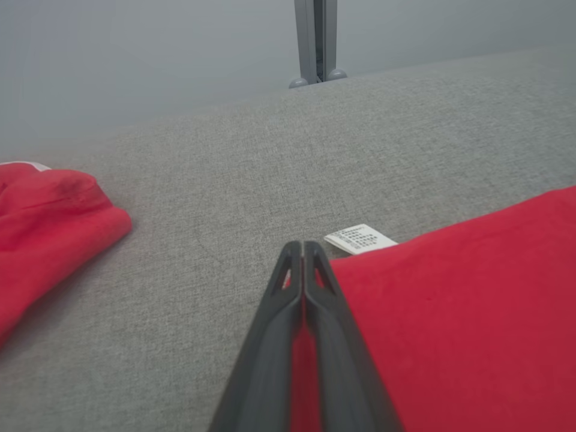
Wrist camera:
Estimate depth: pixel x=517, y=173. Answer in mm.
Maybe 167 mm.

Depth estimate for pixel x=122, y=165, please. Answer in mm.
Depth: 231 mm.

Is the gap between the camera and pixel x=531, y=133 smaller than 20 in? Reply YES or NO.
YES

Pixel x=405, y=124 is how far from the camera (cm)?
21 cm, roughly.

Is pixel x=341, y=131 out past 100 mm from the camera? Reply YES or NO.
YES

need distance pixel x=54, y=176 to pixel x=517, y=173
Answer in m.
I get 0.26 m.

